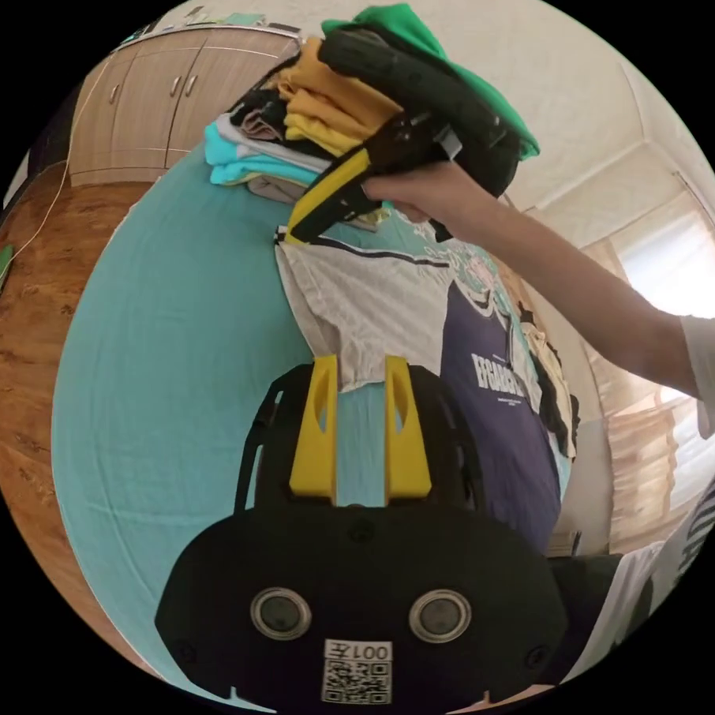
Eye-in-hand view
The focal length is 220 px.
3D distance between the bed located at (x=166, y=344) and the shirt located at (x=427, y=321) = 336mm.
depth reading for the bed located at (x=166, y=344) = 138mm.
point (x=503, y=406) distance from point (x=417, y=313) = 275mm.
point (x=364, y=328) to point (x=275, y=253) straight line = 138mm.
